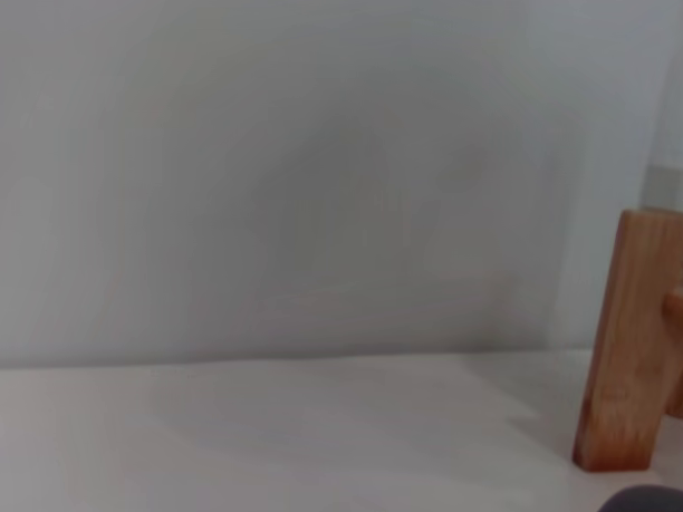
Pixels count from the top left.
1. If I'm looking through this camera, how far away is pixel [365, 46]?
Approx. 46.7 centimeters.
2. From this vantage point, how far off is pixel [663, 252]?
Approx. 35.0 centimeters.
3. Of the stand at [635, 337] and pixel [123, 359], is the latter farther from the camera? Yes or no?
Yes.
4. Looking at this photo, what's the depth of pixel [589, 328]?
Approx. 62.1 centimeters.
5. What's the straight distance from the stand at [635, 337] over to pixel [265, 23]?
Approx. 28.7 centimeters.
